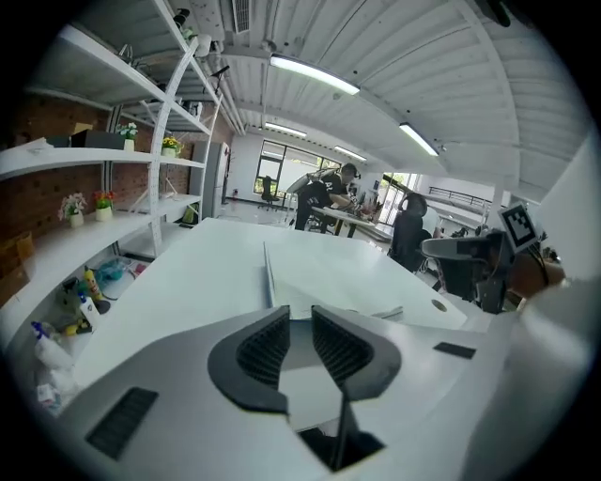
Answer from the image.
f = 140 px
The z-distance from the camera to pixel (287, 144) is 462 cm.
The camera sees pixel (312, 183) at a depth of 189 cm.
The camera is separated from pixel (217, 294) by 21 cm.
Looking at pixel (201, 200) and pixel (246, 243), the one further back is pixel (201, 200).
The camera's distance to pixel (173, 199) comes out to 117 cm.
Pixel (196, 126) is at a depth of 101 cm.
